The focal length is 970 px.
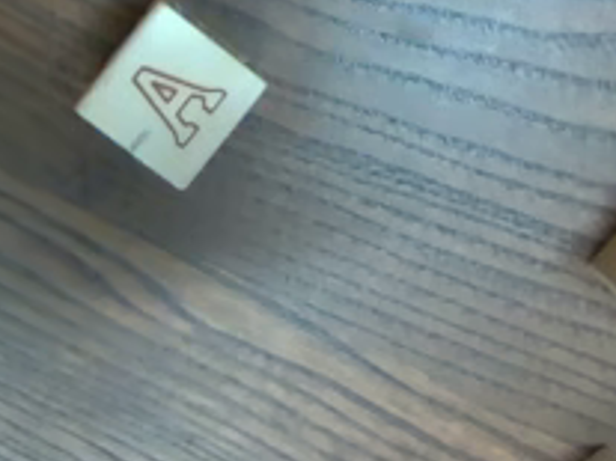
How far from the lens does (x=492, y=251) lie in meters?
0.26

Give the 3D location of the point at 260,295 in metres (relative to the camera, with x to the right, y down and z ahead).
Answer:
(-0.013, 0.016, 0.251)

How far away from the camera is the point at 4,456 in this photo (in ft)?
0.83

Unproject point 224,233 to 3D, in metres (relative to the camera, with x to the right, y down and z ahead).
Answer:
(-0.021, 0.000, 0.245)

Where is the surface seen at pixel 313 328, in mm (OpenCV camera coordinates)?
(1, 25, 255)

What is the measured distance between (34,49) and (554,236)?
5.51 inches

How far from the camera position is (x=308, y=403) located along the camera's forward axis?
10.27 inches

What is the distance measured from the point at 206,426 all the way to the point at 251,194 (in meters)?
0.06

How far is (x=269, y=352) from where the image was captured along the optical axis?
255mm

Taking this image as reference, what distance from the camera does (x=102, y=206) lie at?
239 millimetres

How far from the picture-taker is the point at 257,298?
0.25 metres

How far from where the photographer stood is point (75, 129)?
23.2cm

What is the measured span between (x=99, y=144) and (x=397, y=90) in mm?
75

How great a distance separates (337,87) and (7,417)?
0.394 ft

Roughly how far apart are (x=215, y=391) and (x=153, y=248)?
42mm

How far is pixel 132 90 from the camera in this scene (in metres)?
0.20

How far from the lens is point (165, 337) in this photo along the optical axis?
0.822ft
